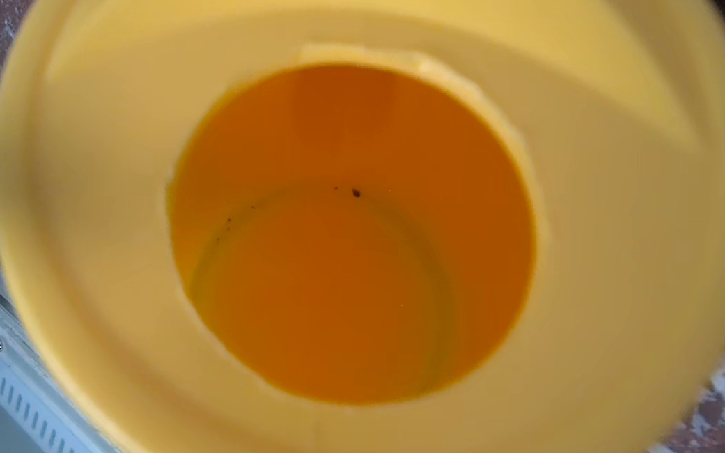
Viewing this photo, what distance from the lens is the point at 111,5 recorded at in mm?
56

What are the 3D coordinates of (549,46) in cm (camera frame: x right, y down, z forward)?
(2.1, -1.9, 6.0)

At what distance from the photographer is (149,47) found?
0.056 metres

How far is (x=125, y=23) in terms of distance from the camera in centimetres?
5.6

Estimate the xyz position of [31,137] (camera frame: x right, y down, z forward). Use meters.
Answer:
(-0.040, -0.010, 0.051)

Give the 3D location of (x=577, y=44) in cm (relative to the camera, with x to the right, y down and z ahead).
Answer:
(2.4, -1.9, 6.1)

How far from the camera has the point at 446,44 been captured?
0.059 m

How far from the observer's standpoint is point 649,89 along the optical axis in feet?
0.200

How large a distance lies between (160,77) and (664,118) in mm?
59

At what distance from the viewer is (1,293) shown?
0.336 meters

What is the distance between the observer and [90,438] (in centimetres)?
32.3

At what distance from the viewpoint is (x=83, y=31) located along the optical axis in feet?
0.181

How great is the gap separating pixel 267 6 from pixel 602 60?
4.0 cm

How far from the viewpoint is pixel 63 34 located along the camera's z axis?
0.055 metres
